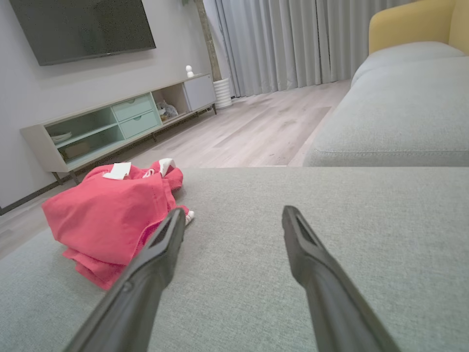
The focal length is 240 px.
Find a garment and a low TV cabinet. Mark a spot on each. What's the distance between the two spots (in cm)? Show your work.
Garment: at (113, 214), depth ≈ 25.6 cm
Low TV cabinet: at (113, 127), depth ≈ 204.6 cm
Offset in the image plane ≈ 106.9 cm
Depth offset = 204.6 − 25.6 = 179.0 cm
Straight-line distance = √(offset in the image plane² + depth offset²) = √(106.9² + 179.0²) = 208.5 cm
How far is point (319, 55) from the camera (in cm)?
308.1
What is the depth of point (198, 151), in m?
1.888
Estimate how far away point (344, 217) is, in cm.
24.9
